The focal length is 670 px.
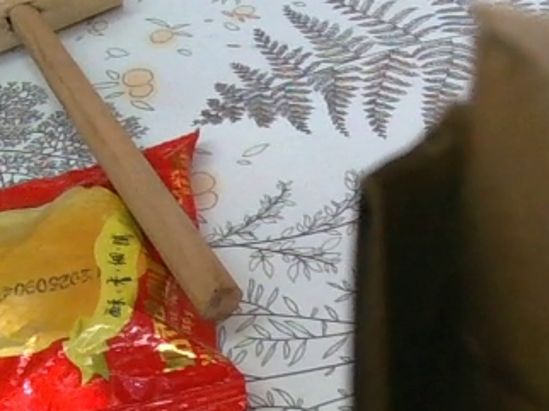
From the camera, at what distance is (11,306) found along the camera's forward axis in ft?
0.554

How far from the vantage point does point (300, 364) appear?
0.175m

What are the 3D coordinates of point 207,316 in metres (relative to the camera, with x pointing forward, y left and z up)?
(0.166, 0.016, -0.027)

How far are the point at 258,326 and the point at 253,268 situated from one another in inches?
0.76

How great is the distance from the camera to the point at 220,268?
170 millimetres

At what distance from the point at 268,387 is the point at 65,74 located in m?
0.124

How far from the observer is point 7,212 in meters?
0.204

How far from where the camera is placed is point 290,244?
0.200 metres

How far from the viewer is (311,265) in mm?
195

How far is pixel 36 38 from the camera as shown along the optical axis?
24.4 cm

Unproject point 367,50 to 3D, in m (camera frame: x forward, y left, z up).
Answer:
(0.252, -0.035, 0.058)

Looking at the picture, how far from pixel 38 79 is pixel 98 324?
0.133 meters

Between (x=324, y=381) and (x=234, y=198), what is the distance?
0.228ft

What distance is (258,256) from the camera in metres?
0.199

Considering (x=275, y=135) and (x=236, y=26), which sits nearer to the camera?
(x=275, y=135)

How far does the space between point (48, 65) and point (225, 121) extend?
0.193ft

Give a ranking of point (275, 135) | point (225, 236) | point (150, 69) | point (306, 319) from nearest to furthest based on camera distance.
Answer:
point (306, 319), point (225, 236), point (275, 135), point (150, 69)

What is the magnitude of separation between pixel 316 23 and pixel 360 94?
45 mm

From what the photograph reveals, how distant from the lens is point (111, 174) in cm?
20.0

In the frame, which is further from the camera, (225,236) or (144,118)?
(144,118)

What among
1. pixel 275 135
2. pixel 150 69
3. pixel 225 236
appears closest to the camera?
pixel 225 236

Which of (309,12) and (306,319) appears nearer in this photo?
(306,319)

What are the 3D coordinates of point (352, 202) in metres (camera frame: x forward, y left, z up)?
(0.208, -0.025, 0.001)
